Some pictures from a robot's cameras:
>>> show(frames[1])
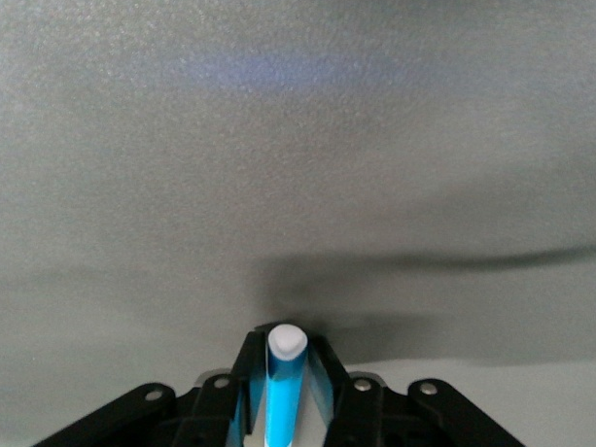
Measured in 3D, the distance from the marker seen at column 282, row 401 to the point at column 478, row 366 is eight centimetres.
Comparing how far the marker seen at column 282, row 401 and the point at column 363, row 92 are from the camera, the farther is the marker seen at column 282, row 401.
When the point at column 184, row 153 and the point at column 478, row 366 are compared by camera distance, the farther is the point at column 478, row 366.
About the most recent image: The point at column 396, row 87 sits eight centimetres from the camera.
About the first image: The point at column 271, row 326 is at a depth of fifteen centimetres.
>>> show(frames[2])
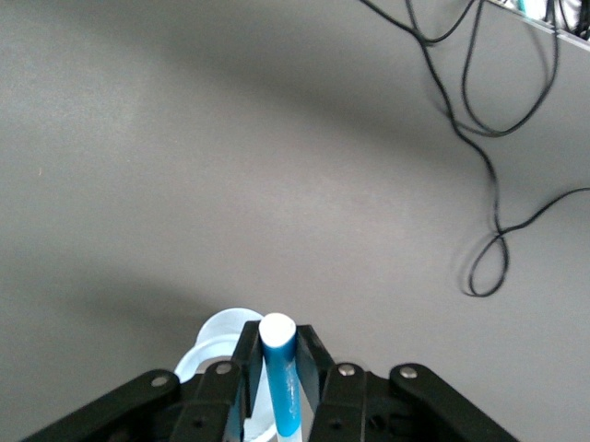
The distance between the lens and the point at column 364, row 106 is thirty-eight centimetres.
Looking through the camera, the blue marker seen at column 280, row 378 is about fifteen centimetres away.
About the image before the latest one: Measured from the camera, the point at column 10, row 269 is sixteen centimetres away.
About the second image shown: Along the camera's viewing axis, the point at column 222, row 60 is thirty-seven centimetres out.
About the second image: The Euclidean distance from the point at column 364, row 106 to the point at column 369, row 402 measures thirty-four centimetres.
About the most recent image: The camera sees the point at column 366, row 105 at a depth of thirty-eight centimetres.
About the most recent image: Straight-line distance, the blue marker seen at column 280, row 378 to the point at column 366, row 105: thirty-one centimetres.
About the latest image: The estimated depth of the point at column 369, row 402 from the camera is ten centimetres.
